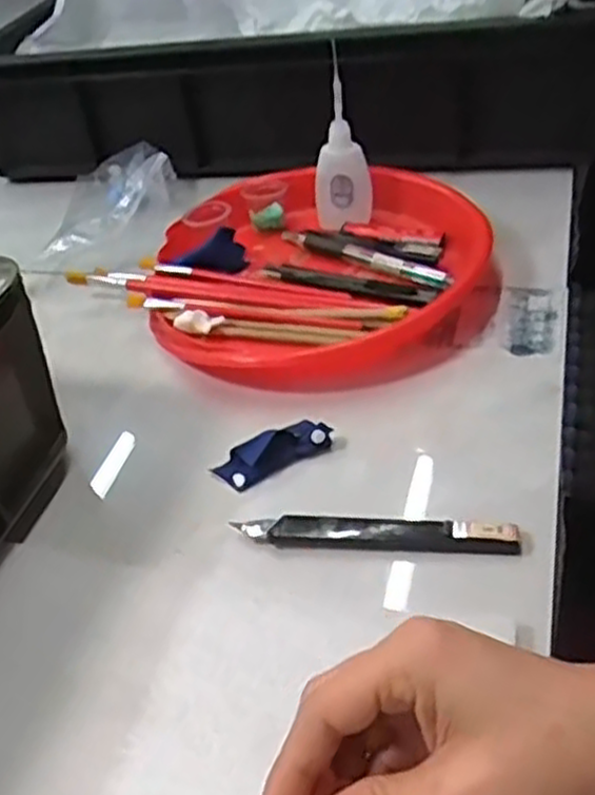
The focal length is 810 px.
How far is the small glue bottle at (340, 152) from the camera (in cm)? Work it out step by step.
Edges: (331, 40), (347, 224)
True size ~ 14.0 cm
Size in pixels = sqrt((347 - 331)**2 + (224 - 40)**2) = 185 px
Depth = focal length * true size / size in pixels = 810 * 14.0 / 185 = 61.3 cm
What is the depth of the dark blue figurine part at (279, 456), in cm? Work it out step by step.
Edges: (219, 478), (329, 426)
True size ~ 6.9 cm
Size in pixels = sqrt((329 - 219)**2 + (478 - 426)**2) = 122 px
Depth = focal length * true size / size in pixels = 810 * 6.9 / 122 = 45.8 cm
